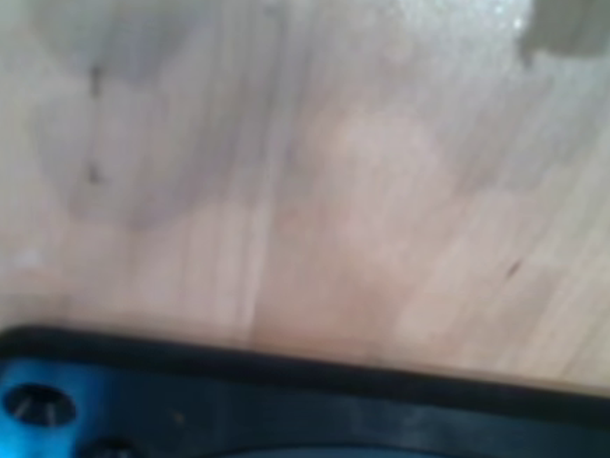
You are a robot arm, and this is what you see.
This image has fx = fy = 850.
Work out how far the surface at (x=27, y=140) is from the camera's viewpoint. 0.107m
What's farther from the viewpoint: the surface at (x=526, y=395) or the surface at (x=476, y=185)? the surface at (x=526, y=395)
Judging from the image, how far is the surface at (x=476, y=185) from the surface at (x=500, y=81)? 0.015m
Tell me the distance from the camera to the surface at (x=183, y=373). 0.131m
